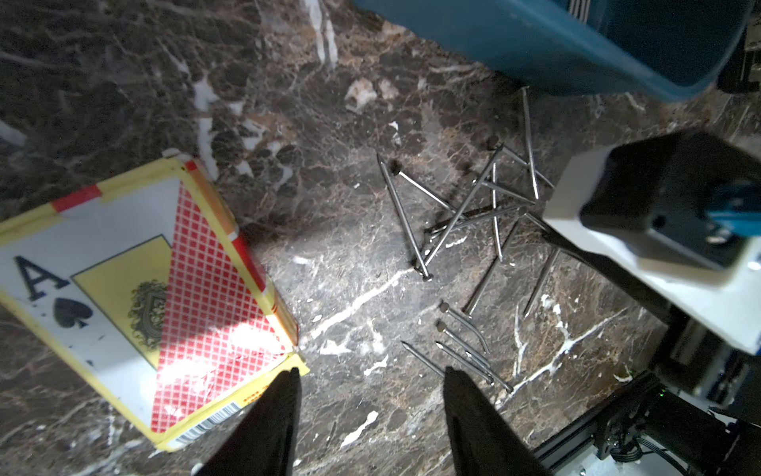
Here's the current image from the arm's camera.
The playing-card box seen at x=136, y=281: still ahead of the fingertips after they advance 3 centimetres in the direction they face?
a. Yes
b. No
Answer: b
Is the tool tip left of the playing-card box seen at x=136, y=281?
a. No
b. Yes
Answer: a
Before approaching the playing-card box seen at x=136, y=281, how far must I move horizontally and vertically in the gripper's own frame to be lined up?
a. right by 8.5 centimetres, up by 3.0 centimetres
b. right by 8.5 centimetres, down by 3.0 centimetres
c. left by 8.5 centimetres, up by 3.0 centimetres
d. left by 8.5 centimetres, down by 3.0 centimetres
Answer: c
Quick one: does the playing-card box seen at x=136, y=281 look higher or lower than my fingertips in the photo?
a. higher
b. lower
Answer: a
